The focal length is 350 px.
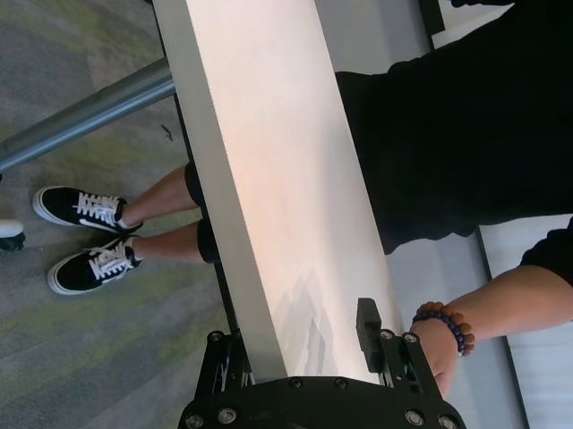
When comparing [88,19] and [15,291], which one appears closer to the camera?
[15,291]

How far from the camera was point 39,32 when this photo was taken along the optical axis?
38.92 inches

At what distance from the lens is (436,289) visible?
1183 mm

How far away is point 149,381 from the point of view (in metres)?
1.061

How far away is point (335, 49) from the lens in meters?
1.234

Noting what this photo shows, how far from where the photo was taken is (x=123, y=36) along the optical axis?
130.0 cm

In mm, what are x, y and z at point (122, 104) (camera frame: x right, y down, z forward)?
(-142, -97, 303)

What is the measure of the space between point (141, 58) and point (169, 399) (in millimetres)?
1242

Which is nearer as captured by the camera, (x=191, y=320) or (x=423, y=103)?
(x=423, y=103)

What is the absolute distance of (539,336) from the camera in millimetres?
1061

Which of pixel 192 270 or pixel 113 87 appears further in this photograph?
pixel 192 270

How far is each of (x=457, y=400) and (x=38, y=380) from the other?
1235mm

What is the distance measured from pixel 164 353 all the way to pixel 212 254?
466 mm

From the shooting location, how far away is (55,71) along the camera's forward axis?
1006mm

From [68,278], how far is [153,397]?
467 mm

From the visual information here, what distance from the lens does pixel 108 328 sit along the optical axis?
979 mm

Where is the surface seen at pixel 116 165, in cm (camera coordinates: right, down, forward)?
(-54.8, -16.4, 113.4)

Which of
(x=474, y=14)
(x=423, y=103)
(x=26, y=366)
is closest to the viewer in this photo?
(x=423, y=103)

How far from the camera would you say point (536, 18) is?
0.471 meters

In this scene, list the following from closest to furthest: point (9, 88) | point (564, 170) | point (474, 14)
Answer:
point (564, 170) → point (9, 88) → point (474, 14)

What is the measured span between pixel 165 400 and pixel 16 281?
1.884ft

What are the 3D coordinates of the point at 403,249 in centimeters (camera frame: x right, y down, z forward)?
(40.1, 11.5, 121.2)

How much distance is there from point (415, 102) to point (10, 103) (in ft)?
3.125
